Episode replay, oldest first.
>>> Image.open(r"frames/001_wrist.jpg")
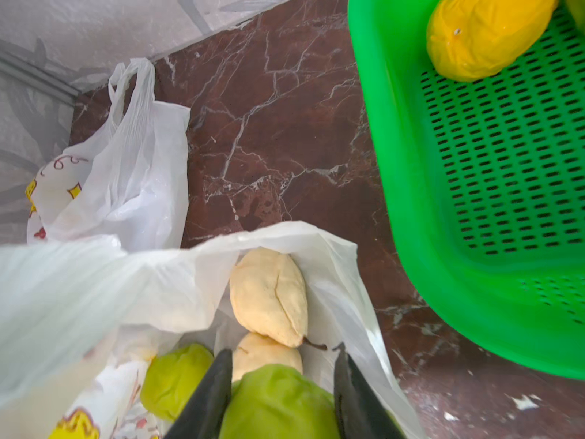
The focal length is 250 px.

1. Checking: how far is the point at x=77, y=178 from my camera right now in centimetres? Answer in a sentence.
It's about 35.8 cm away.
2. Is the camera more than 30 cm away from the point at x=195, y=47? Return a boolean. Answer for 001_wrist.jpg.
True
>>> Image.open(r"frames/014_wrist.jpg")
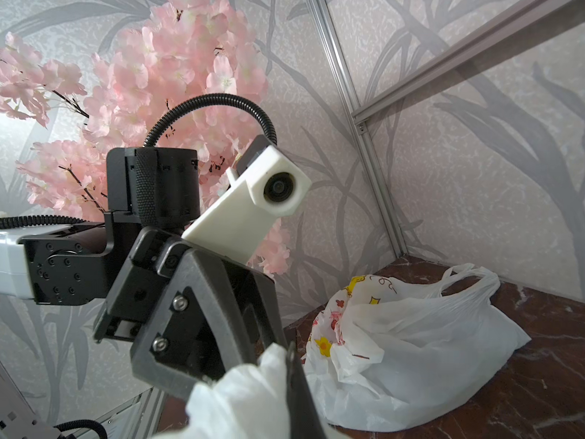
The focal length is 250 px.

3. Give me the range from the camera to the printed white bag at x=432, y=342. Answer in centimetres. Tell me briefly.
37.7 cm from the camera.
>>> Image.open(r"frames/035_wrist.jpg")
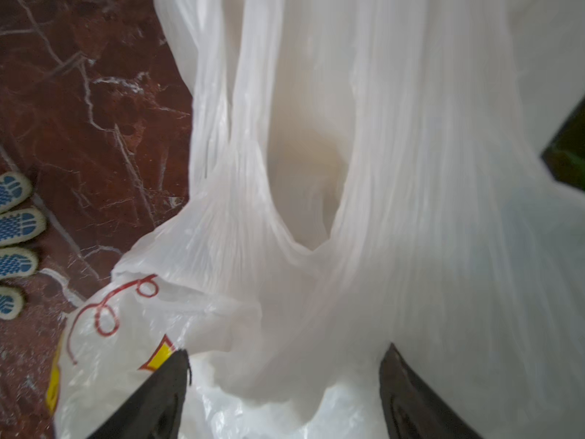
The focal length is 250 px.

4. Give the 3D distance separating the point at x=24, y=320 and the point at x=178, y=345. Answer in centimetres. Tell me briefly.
About 20.8 cm apart.
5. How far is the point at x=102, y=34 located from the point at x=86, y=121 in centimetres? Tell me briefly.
Looks like 8.1 cm.
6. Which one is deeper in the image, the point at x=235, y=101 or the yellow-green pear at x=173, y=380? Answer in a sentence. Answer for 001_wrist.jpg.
The point at x=235, y=101 is the more distant one.
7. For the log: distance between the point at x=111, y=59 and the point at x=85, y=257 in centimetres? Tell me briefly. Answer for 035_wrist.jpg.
Around 17.9 cm.
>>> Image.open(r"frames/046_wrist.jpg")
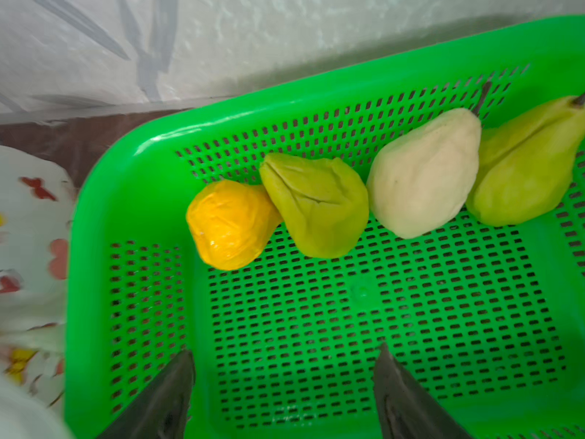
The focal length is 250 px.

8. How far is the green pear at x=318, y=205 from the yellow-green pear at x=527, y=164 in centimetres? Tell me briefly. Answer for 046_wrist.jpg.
roughly 13.9 cm
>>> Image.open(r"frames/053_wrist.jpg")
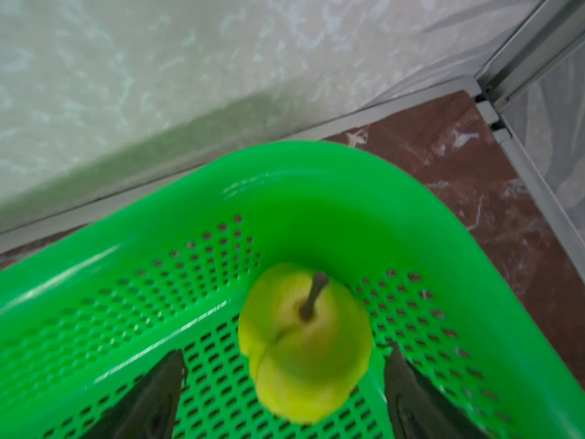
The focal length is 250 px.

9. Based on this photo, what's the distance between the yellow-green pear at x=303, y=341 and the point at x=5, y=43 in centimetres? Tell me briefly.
Somewhere around 17.7 cm.
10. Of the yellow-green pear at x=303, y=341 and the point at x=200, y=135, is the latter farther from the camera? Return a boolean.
True
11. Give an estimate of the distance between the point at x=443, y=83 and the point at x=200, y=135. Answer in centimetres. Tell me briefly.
Roughly 23.2 cm.
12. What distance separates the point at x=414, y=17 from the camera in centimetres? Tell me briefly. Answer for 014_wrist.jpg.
46.6 cm, roughly.
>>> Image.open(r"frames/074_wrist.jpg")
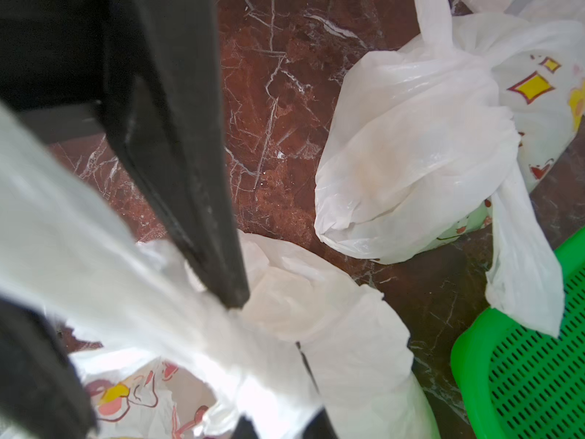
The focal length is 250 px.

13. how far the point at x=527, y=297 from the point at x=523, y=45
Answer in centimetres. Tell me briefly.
18.0 cm or so.
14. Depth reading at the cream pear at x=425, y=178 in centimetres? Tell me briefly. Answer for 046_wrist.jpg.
Roughly 16.5 cm.
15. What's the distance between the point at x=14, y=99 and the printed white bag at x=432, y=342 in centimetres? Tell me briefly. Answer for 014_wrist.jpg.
Roughly 66.0 cm.
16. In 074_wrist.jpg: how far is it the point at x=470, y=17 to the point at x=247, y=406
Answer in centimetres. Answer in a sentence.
That's roughly 34.7 cm.
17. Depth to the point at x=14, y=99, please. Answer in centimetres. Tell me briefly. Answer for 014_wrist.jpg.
30.7 cm.
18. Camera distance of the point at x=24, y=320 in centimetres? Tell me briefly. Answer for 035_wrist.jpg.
Roughly 22.7 cm.
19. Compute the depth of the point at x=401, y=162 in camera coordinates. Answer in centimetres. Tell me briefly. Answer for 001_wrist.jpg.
Roughly 14.6 cm from the viewpoint.
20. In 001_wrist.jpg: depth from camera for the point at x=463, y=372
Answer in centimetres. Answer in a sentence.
It's roughly 19.8 cm from the lens.
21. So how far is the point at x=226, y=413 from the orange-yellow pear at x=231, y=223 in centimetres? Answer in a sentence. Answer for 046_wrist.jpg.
My estimate is 15.4 cm.
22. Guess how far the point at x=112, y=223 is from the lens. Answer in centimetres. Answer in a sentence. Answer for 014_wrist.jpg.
It's roughly 19.4 cm from the lens.
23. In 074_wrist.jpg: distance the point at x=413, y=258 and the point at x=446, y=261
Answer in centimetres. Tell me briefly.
Somewhere around 3.7 cm.
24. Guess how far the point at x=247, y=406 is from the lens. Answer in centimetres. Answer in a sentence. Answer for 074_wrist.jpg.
The camera is 5.9 cm from the point at x=247, y=406.
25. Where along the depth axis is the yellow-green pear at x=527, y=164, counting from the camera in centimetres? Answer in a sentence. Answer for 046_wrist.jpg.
The yellow-green pear at x=527, y=164 sits about 17.0 cm away.
